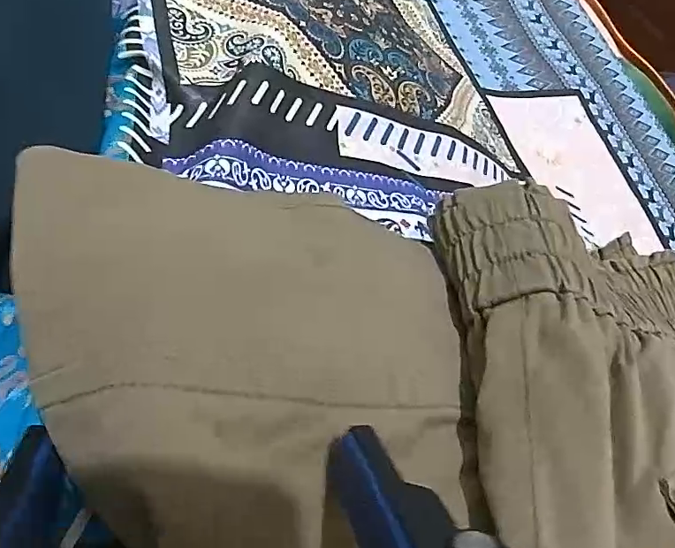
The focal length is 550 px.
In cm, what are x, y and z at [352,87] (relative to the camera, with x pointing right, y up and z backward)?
(1.0, 8.8, -24.8)

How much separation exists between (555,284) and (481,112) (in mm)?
203

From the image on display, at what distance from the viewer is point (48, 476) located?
3.34 inches

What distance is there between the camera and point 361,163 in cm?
23.5

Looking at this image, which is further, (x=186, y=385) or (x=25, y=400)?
(x=25, y=400)

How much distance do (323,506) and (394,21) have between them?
11.05 inches

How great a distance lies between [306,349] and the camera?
0.127m

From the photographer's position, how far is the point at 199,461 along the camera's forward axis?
0.100 m

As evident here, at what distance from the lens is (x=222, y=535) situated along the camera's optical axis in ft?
0.318

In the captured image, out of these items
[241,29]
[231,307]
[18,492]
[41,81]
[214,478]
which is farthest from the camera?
[241,29]

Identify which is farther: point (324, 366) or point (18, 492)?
point (324, 366)

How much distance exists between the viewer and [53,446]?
9.1 centimetres

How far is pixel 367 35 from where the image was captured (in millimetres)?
270

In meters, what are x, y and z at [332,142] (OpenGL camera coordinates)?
(-0.001, 0.056, -0.229)

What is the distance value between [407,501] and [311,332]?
52 mm

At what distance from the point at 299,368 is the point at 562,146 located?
0.313 metres

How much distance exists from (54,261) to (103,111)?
107 millimetres

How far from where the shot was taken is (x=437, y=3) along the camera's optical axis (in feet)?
1.339

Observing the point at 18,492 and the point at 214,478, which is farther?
the point at 214,478

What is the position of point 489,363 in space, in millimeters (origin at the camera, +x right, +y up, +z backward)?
(46, -26, -157)

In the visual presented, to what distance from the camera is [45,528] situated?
0.080m

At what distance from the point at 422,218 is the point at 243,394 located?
147 millimetres

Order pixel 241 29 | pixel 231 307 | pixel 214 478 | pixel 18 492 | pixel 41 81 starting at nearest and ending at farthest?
1. pixel 18 492
2. pixel 214 478
3. pixel 231 307
4. pixel 41 81
5. pixel 241 29
